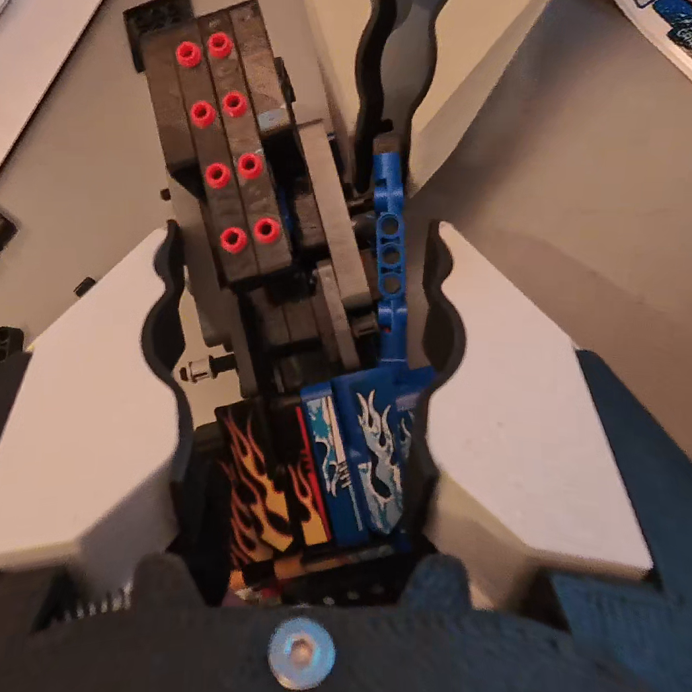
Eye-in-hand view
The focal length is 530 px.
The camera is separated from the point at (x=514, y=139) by 202 mm.
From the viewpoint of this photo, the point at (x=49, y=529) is 64 mm away.
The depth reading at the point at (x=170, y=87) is 122 mm.
